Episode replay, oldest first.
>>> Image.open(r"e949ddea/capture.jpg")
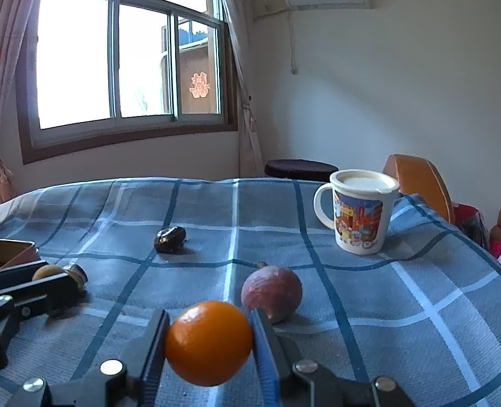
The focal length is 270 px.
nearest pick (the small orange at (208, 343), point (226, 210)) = small orange at (208, 343)
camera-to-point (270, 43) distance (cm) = 239
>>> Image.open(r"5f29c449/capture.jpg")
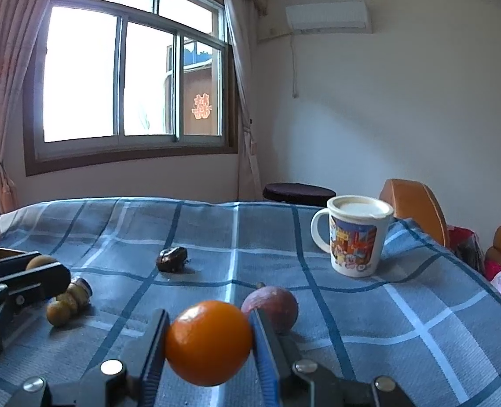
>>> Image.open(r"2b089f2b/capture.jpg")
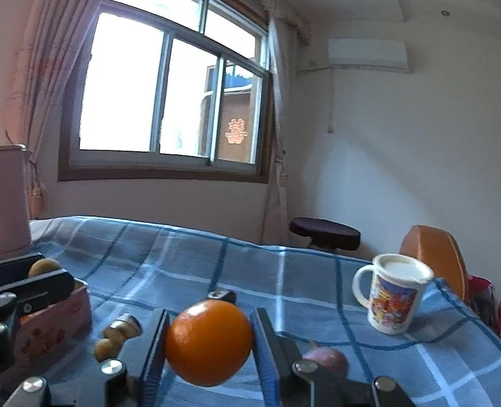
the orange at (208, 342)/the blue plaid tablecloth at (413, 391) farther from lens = blue plaid tablecloth
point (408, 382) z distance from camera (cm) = 22
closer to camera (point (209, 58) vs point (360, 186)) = point (209, 58)
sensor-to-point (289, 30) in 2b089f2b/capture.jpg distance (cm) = 230
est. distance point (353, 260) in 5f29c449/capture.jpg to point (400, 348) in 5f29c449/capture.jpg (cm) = 16
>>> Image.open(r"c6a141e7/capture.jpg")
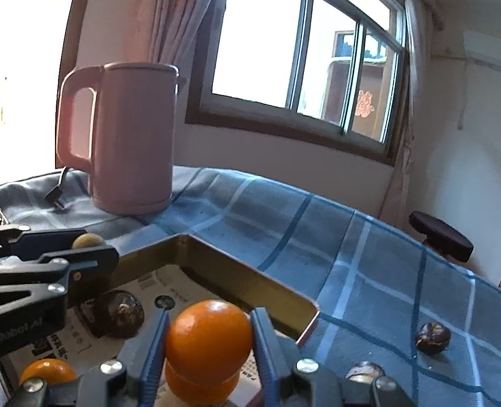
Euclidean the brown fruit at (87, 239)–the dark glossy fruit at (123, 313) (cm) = 6
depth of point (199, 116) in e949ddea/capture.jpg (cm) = 213
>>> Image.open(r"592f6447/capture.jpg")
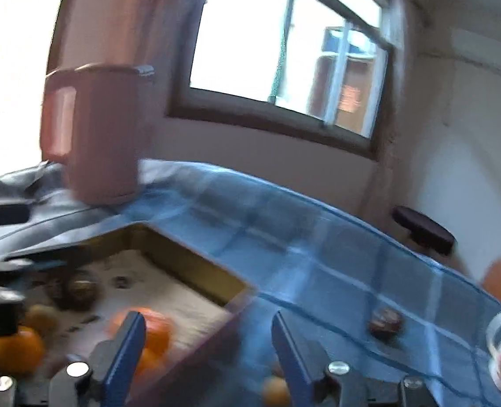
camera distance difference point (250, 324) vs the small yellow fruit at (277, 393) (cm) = 8
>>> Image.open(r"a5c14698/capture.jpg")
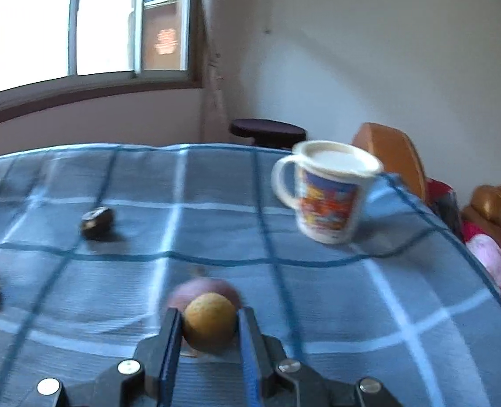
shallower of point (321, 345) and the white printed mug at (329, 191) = point (321, 345)
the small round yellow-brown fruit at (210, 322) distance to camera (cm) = 10
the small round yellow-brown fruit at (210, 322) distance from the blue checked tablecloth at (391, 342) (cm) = 16
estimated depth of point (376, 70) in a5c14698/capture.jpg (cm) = 190
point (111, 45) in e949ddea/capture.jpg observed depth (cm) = 130
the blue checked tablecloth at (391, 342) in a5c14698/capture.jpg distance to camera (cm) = 17
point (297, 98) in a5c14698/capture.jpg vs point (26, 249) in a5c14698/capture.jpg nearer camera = point (26, 249) in a5c14698/capture.jpg
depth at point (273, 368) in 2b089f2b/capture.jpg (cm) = 7
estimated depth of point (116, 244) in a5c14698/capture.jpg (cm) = 25
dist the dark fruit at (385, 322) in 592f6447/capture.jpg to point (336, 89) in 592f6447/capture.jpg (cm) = 182
